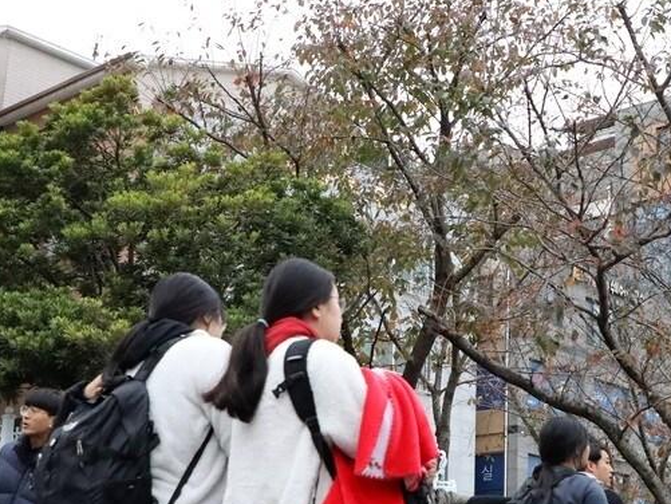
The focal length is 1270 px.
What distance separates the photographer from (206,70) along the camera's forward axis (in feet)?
63.0

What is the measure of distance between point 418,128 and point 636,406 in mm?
4673

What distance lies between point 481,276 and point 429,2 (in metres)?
3.64

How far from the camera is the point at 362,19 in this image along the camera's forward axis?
1616 centimetres

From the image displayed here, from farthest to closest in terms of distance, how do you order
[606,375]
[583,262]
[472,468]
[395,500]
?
[472,468]
[606,375]
[583,262]
[395,500]

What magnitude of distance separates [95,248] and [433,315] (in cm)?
417

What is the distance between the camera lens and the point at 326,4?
16.7 metres

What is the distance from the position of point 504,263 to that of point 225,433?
41.2 ft

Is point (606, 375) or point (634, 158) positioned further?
point (606, 375)

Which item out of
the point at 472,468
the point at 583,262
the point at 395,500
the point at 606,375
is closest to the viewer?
the point at 395,500

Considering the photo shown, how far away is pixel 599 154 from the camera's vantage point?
14.5 metres

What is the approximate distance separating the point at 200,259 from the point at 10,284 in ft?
8.68

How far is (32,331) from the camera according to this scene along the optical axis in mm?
14266

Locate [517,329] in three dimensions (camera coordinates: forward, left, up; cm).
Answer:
(1695, -246, -104)

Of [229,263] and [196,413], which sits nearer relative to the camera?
[196,413]

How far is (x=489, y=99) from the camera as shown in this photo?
14.5m

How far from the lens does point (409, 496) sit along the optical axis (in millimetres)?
3736

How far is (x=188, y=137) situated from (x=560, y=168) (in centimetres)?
538

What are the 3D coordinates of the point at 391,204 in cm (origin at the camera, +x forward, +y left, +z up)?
(1601, -72, 59)

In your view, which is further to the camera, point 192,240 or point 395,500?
point 192,240

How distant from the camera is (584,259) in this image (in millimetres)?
13692

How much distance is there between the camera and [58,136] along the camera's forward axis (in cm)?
1627

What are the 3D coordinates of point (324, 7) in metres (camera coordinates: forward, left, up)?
(16.69, 0.12, 3.13)
